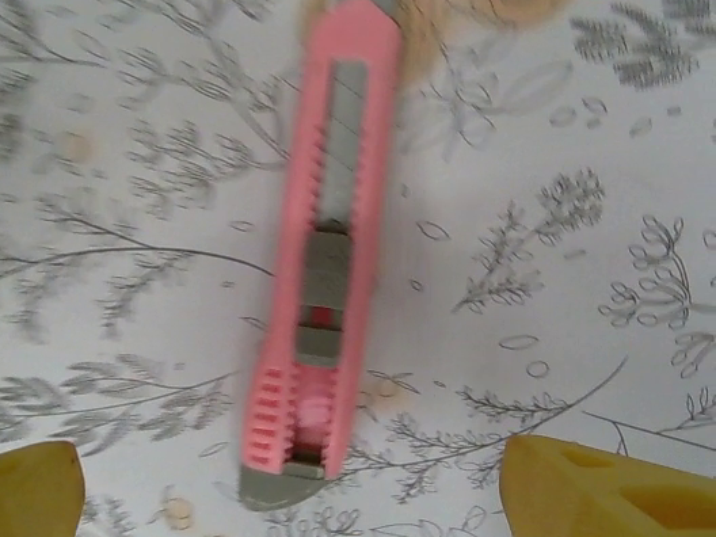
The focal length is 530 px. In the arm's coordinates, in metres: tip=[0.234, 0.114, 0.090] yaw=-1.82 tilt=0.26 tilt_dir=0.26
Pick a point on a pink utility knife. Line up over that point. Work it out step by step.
Pink utility knife: pixel (323, 252)
Where the gripper would land: (317, 338)
Error right in the picture ≈ 0.002 m
Error up in the picture ≈ 0.026 m
Picture right, in the arm's axes = (cos(yaw), sin(yaw)) = (cos(-1.82), sin(-1.82)) = (-0.247, -0.969)
Picture up, in the arm's axes = (-sin(yaw), cos(yaw)) = (0.969, -0.247)
Move = error right × picture right + error up × picture up = 0.002 × (-0.247, -0.969) + 0.026 × (0.969, -0.247) = (0.025, -0.008) m
New position = tip + move = (0.234, 0.114) + (0.025, -0.008) = (0.259, 0.106) m
Distance to move = √(0.025² + (-0.008)²) = 0.026 m
Lined up before moving (within 0.02 m)? 0.026 ≥ 0.02, so no
